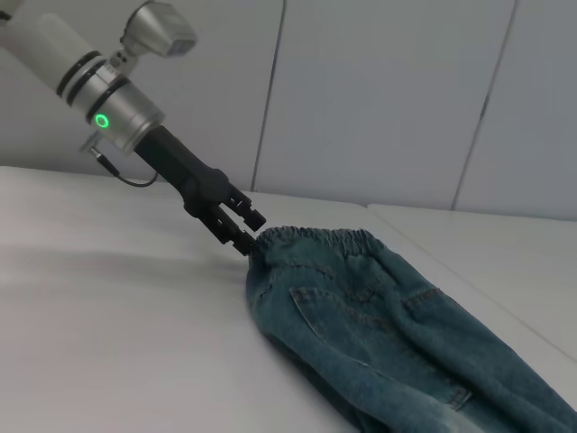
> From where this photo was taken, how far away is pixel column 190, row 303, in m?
0.482 m
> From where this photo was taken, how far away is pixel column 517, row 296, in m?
0.656 m
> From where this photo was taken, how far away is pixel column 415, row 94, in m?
0.855 m
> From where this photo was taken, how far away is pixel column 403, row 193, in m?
0.924 m
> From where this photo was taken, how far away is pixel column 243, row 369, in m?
0.405 m
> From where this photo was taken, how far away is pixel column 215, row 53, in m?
0.753 m
